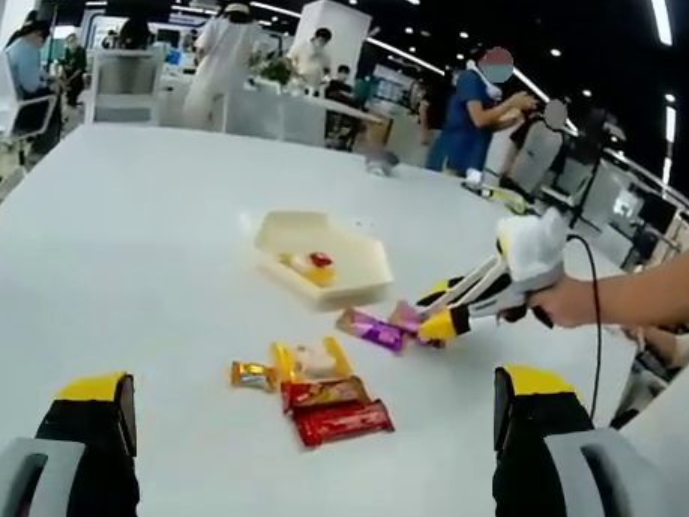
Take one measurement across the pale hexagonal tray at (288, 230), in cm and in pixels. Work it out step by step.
True size ≈ 20.4 cm
Opposite edges: (260, 227), (385, 289)
Size in pixels = √((385 - 260)² + (289 - 227)²) = 140 px
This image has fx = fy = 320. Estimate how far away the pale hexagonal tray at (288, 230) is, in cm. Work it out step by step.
Distance from the camera = focal length · true size / size in pixels = 320 · 20.4 / 140 = 46.6 cm
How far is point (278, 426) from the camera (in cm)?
23.2
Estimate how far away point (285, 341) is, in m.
0.323
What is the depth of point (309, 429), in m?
0.227
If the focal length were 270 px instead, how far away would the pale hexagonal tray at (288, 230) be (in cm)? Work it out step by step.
Distance from the camera = focal length · true size / size in pixels = 270 · 20.4 / 140 = 39.3 cm
